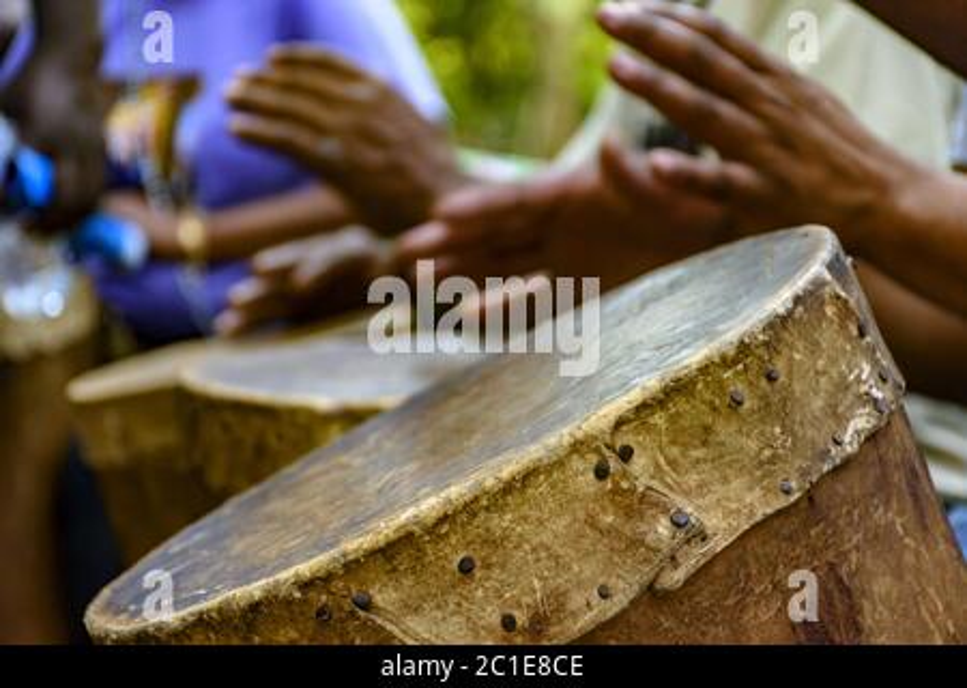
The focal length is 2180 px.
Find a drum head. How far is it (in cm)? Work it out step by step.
Location: (501, 476)
Opposite edges: (102, 637), (862, 314)
Apparent size = √((862 − 102)² + (637 − 314)²) = 826 px
Real size ≈ 29.0 cm
Distance = focal length × real size / apparent size = 2180 × 29.0 / 826 = 76.5 cm
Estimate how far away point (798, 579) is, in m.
0.762
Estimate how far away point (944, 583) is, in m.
0.786
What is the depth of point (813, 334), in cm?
76.6
